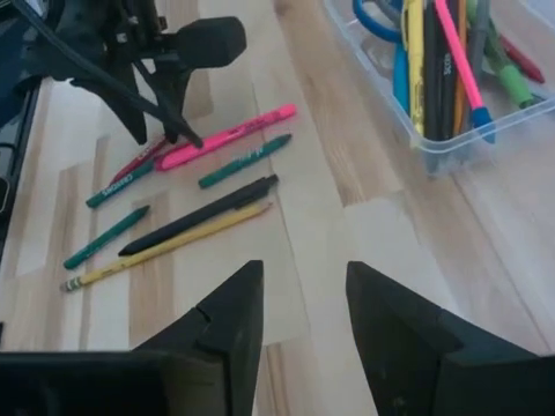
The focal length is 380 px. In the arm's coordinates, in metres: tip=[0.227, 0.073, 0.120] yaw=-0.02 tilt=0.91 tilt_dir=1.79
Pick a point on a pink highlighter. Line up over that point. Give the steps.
Pink highlighter: at (183, 154)
Going straight down, the gripper lands at: (356, 353)
Offset right in the picture ≈ -0.135 m
Offset up in the picture ≈ 0.174 m
Picture right, in the arm's axes = (cos(yaw), sin(yaw)) = (cos(-0.02), sin(-0.02)) = (1.000, -0.020)
Picture up, in the arm's axes = (-sin(yaw), cos(yaw)) = (0.020, 1.000)
Move = offset right × picture right + offset up × picture up = -0.135 × (1.000, -0.020) + 0.174 × (0.020, 1.000) = (-0.132, 0.177) m
New position = tip + move = (0.227, 0.073) + (-0.132, 0.177) = (0.095, 0.250) m
Distance to move = √((-0.132)² + 0.177²) = 0.221 m
Lined up already (within 0.02 m)? 0.221 ≥ 0.02, so no
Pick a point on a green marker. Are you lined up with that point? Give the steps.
Green marker: at (275, 143)
Going straight down, the gripper lands at: (356, 353)
Offset right in the picture ≈ -0.049 m
Offset up in the picture ≈ 0.170 m
Picture right, in the arm's axes = (cos(yaw), sin(yaw)) = (cos(-0.02), sin(-0.02)) = (1.000, -0.020)
Picture up, in the arm's axes = (-sin(yaw), cos(yaw)) = (0.020, 1.000)
Move = offset right × picture right + offset up × picture up = -0.049 × (1.000, -0.020) + 0.170 × (0.020, 1.000) = (-0.046, 0.171) m
New position = tip + move = (0.227, 0.073) + (-0.046, 0.171) = (0.181, 0.244) m
Distance to move = √((-0.046)² + 0.171²) = 0.177 m
Lined up (within 0.02 m)? 0.177 ≥ 0.02, so no
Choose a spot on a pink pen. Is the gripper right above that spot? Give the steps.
Pink pen: at (481, 116)
Going straight down, the gripper lands at: (356, 353)
Offset right in the picture ≈ 0.099 m
Offset up in the picture ≈ 0.140 m
Picture right, in the arm's axes = (cos(yaw), sin(yaw)) = (cos(-0.02), sin(-0.02)) = (1.000, -0.020)
Picture up, in the arm's axes = (-sin(yaw), cos(yaw)) = (0.020, 1.000)
Move = offset right × picture right + offset up × picture up = 0.099 × (1.000, -0.020) + 0.140 × (0.020, 1.000) = (0.102, 0.138) m
New position = tip + move = (0.227, 0.073) + (0.102, 0.138) = (0.329, 0.211) m
Distance to move = √(0.102² + 0.138²) = 0.172 m
Lined up (within 0.02 m)? 0.172 ≥ 0.02, so no
